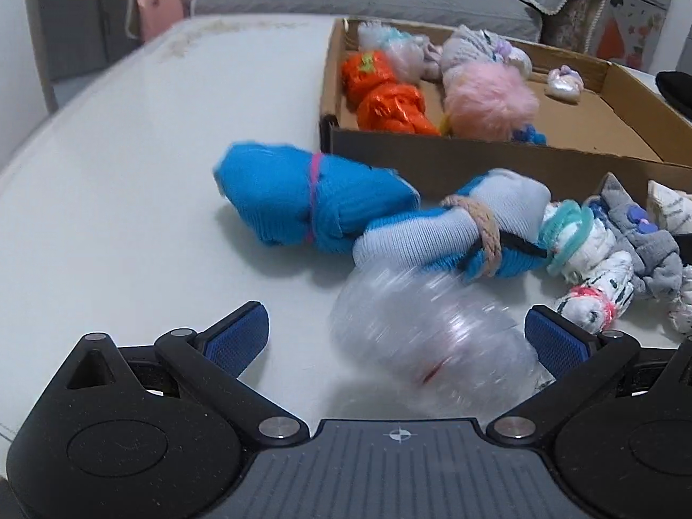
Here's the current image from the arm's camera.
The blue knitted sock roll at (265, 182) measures 4 cm across.
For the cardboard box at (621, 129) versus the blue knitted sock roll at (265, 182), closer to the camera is the blue knitted sock roll.
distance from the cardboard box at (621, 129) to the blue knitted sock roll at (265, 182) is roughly 36 cm
